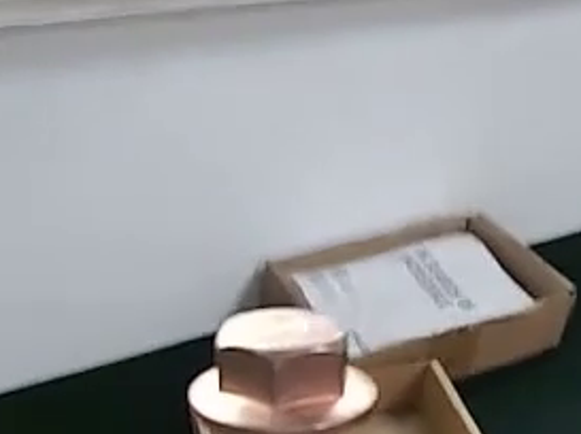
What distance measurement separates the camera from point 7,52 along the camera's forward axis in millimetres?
518

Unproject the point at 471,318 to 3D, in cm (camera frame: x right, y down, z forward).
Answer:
(13.0, 7.2, 68.5)

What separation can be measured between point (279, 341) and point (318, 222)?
1.897 feet

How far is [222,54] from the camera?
22.97 inches

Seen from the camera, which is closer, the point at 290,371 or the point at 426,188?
the point at 290,371

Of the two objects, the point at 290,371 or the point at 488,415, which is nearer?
the point at 290,371

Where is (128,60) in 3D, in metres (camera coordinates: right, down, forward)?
(-0.089, -0.085, 0.554)

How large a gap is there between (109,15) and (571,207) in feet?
1.543

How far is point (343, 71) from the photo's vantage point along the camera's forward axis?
636 millimetres

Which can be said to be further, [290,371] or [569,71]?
[569,71]

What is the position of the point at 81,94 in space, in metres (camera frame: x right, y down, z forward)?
(-0.114, -0.066, 0.550)

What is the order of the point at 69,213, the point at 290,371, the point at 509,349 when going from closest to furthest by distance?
the point at 290,371 → the point at 69,213 → the point at 509,349

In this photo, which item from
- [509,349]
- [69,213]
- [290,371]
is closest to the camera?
[290,371]

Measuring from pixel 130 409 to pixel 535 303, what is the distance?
0.302m

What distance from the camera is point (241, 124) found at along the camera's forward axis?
615 mm

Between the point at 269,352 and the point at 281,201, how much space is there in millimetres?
551

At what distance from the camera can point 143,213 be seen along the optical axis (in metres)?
0.612

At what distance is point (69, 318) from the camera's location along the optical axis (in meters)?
0.621

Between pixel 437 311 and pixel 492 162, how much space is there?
13.9cm

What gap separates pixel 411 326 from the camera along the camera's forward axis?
67.0 cm

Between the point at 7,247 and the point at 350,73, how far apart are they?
0.240 m

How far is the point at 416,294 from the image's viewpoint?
70.6 centimetres

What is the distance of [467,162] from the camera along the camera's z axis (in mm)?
741
